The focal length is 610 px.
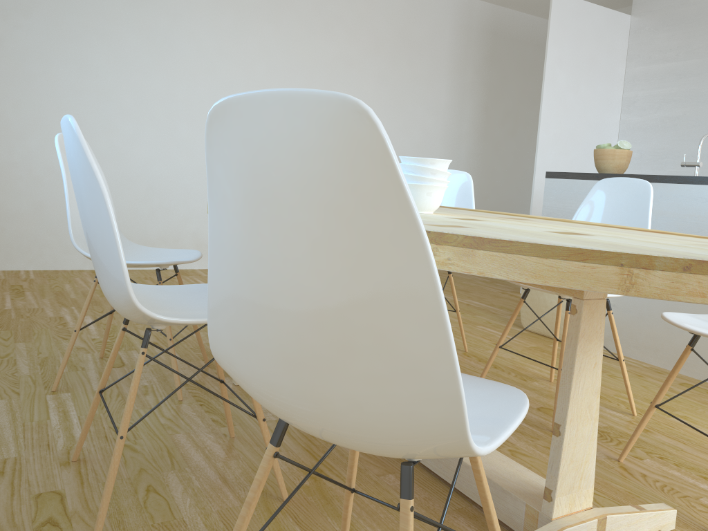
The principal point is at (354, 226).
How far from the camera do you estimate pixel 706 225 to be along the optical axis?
2.86m

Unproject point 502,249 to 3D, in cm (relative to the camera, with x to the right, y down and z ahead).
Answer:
(24, 4, 101)

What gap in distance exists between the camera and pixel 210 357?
2.64 m

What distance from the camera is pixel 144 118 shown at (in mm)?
4632

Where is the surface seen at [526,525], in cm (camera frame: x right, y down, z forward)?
(40, 69, 141)

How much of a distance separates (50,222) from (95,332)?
6.05 feet

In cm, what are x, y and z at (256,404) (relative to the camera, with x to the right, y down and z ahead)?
(-24, 44, 150)

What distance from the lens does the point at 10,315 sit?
10.1 ft

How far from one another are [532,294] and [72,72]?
11.4ft

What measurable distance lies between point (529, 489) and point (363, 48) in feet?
15.2

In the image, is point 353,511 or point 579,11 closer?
point 353,511

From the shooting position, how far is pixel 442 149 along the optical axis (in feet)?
20.0

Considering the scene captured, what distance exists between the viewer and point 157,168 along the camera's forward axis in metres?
4.72

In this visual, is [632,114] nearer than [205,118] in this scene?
No

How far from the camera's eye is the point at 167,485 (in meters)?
1.55

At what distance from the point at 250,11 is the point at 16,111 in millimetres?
1920

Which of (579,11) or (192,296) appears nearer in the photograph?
(192,296)

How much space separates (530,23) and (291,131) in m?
6.46

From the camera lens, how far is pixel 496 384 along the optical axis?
1044 mm

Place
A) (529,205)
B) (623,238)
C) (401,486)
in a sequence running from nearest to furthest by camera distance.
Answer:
(401,486)
(623,238)
(529,205)

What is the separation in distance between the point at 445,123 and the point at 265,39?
2.00 meters

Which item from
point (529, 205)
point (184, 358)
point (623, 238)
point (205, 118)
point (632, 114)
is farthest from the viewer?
point (529, 205)

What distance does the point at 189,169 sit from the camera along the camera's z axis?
4.84m
